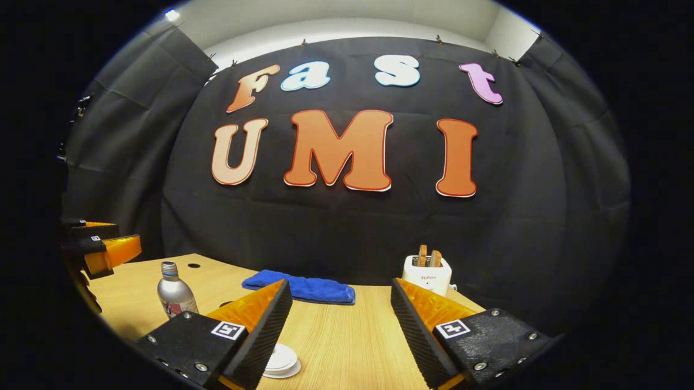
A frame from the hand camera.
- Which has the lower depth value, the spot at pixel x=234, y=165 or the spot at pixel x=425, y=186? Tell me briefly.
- Going with the spot at pixel x=425, y=186.
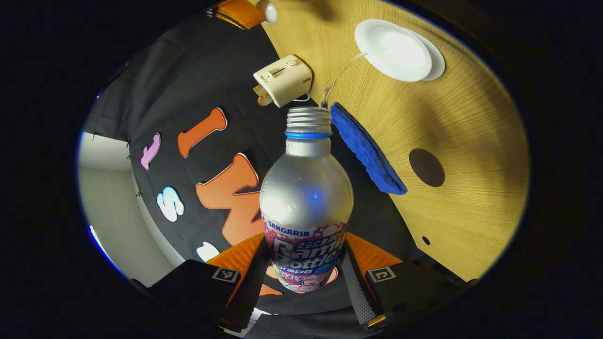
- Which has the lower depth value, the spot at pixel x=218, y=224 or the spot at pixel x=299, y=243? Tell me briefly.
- Going with the spot at pixel x=299, y=243.
